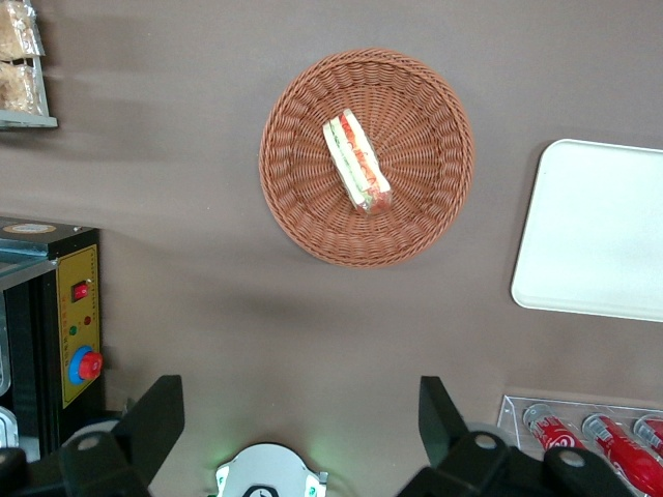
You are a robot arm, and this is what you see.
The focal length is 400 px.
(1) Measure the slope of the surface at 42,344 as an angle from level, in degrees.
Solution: 30 deg
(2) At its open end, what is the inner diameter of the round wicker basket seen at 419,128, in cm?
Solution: 27.6 centimeters
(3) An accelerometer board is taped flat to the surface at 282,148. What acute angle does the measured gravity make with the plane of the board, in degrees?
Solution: 36 deg
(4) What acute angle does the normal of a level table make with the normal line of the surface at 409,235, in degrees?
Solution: 46 deg
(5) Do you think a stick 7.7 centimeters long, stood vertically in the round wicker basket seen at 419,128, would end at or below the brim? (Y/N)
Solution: N
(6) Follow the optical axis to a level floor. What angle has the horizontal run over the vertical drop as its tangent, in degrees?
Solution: 13 deg
